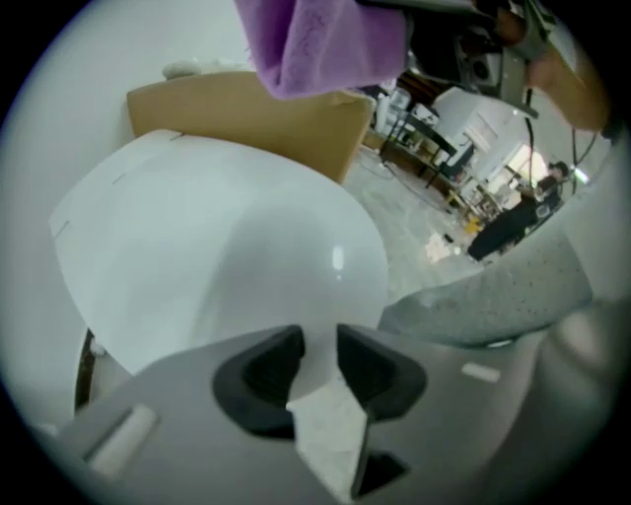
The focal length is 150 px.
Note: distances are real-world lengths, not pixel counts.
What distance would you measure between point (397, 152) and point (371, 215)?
1993 mm

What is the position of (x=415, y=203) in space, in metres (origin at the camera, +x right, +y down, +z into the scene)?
(1.179, -0.598, 1.540)

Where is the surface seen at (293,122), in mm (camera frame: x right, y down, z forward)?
(-49, -272, 248)

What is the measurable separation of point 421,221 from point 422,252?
482 mm

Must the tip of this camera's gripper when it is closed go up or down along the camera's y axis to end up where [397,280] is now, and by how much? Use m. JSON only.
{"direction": "down", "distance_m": 0.110}

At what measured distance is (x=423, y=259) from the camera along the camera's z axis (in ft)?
3.348

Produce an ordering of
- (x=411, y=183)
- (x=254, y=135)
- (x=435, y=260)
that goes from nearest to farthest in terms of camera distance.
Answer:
(x=254, y=135) < (x=435, y=260) < (x=411, y=183)

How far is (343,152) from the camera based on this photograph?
11.30 inches

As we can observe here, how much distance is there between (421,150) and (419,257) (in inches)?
91.97

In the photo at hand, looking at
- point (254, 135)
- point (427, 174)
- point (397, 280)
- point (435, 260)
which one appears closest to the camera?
point (254, 135)

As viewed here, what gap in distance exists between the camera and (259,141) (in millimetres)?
282

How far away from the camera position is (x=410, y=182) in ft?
6.278

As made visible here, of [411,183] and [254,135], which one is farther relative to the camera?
[411,183]

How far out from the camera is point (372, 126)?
2178 mm

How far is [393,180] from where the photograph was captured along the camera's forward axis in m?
1.703

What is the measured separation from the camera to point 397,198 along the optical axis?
1.425 m

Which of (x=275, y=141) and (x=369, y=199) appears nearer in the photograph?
(x=275, y=141)

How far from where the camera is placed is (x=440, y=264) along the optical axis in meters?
1.072

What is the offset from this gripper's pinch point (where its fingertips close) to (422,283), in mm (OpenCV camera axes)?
(713, 151, 773)

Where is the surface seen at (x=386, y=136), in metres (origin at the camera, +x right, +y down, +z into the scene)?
(1.263, -2.112, 2.126)

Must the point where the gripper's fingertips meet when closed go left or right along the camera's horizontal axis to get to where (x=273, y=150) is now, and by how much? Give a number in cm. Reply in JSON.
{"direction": "left", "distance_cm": 10.8}

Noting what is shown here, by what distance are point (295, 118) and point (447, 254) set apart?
1.671 meters

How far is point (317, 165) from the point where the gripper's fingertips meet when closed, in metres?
0.333

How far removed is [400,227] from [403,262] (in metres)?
0.376

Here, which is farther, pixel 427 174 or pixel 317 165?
pixel 427 174

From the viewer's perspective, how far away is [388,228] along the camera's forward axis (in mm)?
1079

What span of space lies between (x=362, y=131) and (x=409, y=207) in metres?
1.491
